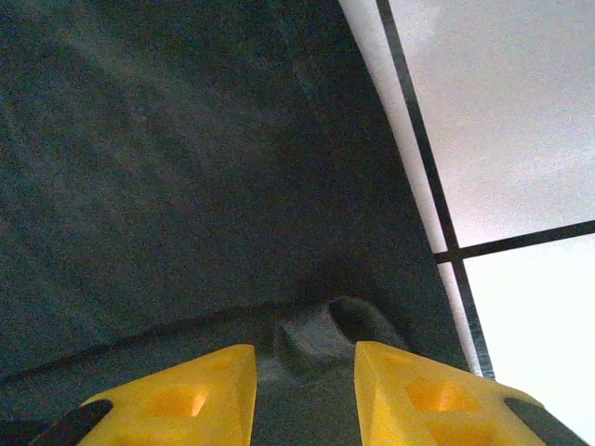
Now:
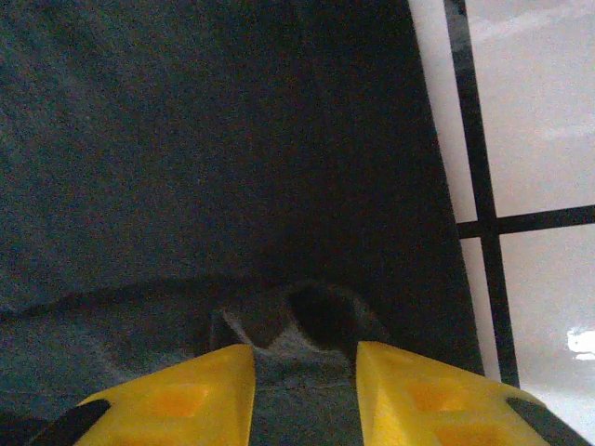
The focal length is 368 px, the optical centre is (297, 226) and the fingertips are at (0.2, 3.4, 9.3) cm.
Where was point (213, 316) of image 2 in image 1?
[276, 327]
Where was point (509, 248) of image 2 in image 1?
[471, 268]
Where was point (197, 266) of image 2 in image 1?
[254, 296]
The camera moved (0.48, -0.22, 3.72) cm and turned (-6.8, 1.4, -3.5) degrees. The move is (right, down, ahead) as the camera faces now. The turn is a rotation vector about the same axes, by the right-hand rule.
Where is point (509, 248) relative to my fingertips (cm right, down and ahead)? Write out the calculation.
Same point in image 1: (471, 268)
Lens distortion: small
With the camera's turn undone = (471, 268) rotated by (6.8, -1.4, 3.5) degrees = (457, 234)
Disparity in x = 457 - 509 = -52 px
Pixels from centre = 457 - 297 = 160 px
Depth = (focal length · move right - pixels from centre · move ahead) / disparity = (368 · 0.48 - 160 · 3.72) / (-52) = (176.64 - 595.2) / (-52) = -418.56 / (-52) = 8.0 cm
Right of the camera = (x - centre x) · depth / focal length = (509 - 297) · 8.0 / 368 = 4.6 cm
Down from the camera = (y - centre y) · depth / focal length = (248 - 226) · 8.0 / 368 = 0.5 cm
Offset = (right, down, depth) - fingertips = (4.6, 0.5, 8.0) - (0.2, 3.4, 9.3) = (4.4, -2.9, -1.3) cm
Is that point where the fingertips would close? no
